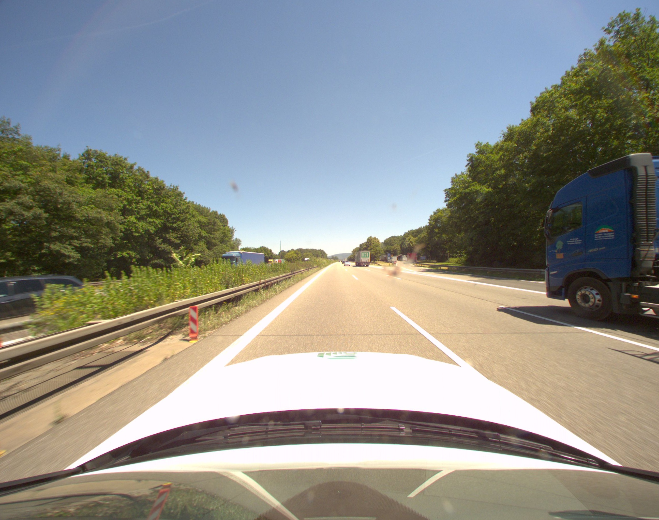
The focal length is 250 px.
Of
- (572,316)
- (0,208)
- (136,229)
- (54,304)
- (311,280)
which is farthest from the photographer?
(136,229)

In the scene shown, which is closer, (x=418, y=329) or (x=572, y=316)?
(x=418, y=329)

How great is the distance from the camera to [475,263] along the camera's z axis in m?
43.3

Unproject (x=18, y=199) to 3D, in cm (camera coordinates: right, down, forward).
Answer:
(-3069, -564, 2400)

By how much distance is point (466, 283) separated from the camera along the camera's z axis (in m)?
15.3

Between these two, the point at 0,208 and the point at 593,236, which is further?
the point at 0,208

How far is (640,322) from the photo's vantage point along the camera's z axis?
16.6 ft

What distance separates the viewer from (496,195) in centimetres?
3062

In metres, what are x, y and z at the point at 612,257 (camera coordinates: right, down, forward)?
(6.26, -0.03, 5.54)

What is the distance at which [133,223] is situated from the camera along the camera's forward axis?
1540 inches

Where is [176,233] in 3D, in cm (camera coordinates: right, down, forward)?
(-3129, -491, 4907)

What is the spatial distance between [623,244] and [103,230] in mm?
44527

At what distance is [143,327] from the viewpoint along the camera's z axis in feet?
13.7

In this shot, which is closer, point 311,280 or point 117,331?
point 117,331

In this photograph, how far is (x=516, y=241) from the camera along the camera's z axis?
84.8 feet

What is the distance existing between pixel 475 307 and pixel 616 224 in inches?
147

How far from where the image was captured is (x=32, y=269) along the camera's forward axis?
2634 cm

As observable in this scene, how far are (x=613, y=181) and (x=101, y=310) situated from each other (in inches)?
461

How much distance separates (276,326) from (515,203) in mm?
28533

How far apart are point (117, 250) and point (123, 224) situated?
1137cm

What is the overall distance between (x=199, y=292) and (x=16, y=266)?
3432cm

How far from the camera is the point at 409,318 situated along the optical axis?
6.35 metres

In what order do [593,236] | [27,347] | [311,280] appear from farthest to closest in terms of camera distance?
1. [311,280]
2. [593,236]
3. [27,347]
